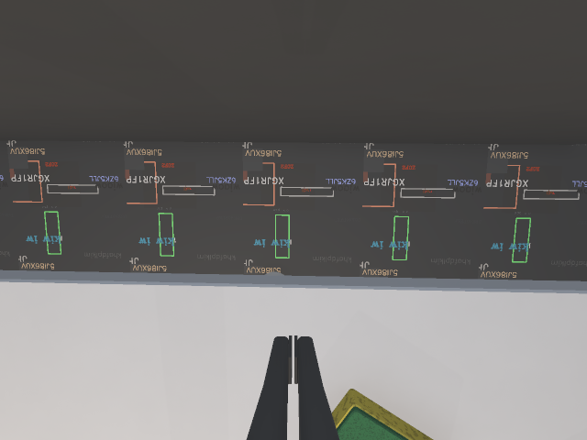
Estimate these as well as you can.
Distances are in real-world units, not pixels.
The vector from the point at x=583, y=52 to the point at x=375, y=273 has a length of 94 centimeters.
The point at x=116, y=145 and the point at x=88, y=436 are 85 centimeters apart.
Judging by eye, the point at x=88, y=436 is 35 centimeters from the camera.
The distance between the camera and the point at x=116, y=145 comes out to 105 centimeters.
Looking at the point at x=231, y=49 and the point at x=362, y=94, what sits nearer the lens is the point at x=231, y=49.
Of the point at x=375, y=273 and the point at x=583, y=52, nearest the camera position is the point at x=583, y=52.
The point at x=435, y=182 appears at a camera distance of 103 centimeters.
